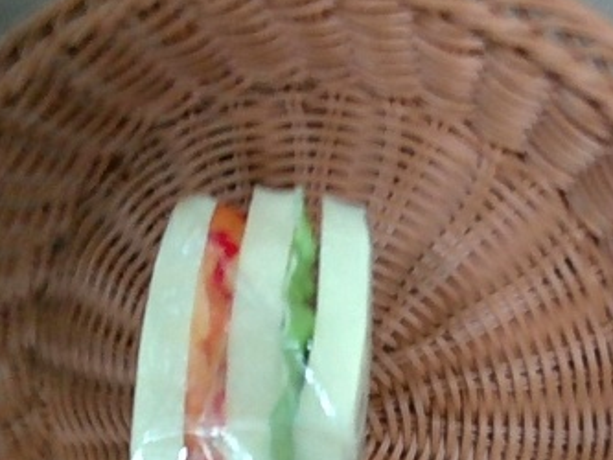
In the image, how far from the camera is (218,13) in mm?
204

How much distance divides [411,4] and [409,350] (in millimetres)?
110

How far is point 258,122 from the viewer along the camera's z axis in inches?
9.36

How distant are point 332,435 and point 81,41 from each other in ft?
0.455

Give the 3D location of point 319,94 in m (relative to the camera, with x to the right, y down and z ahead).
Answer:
(0.004, -0.043, 0.234)

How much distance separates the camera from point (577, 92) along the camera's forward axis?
182mm

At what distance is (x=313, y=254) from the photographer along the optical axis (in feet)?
0.456

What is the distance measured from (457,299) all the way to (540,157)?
0.168ft

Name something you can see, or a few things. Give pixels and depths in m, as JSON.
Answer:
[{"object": "sandwich", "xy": [249, 449], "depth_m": 0.118}]

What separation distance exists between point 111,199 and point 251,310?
140mm

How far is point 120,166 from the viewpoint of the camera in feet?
0.820

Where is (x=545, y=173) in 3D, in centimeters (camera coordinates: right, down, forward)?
(7.4, -1.7, 21.8)

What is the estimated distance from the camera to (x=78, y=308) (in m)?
0.261

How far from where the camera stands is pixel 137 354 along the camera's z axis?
25.5 centimetres

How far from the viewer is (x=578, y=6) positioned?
0.176m

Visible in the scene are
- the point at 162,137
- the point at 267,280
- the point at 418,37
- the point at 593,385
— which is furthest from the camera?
the point at 162,137

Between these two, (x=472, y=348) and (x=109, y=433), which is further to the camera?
(x=109, y=433)

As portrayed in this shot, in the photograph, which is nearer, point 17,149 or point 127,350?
point 17,149
